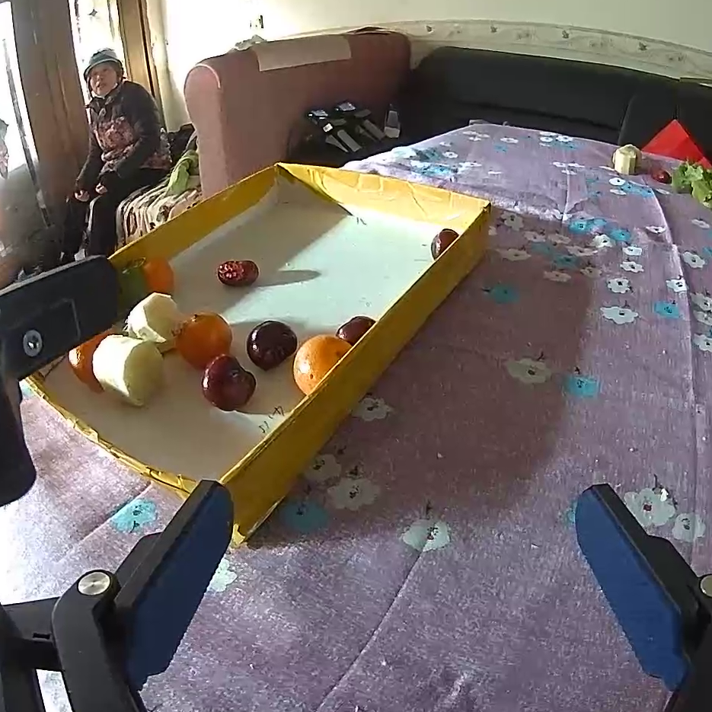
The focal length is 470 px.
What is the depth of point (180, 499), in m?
0.20
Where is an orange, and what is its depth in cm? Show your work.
Location: (319, 352)
Endpoints: (295, 381), (335, 335)
Apparent span = √((335 − 295)² + (381 − 335)²) = 61 px
Physical span ≈ 3.1 cm
Distance from the camera = focal length × physical span / apparent span = 470 × 3.1 / 61 = 23.9 cm
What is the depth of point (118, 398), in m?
0.24
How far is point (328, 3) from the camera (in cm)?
176.1
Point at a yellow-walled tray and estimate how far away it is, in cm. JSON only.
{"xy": [340, 245], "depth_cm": 38.2}
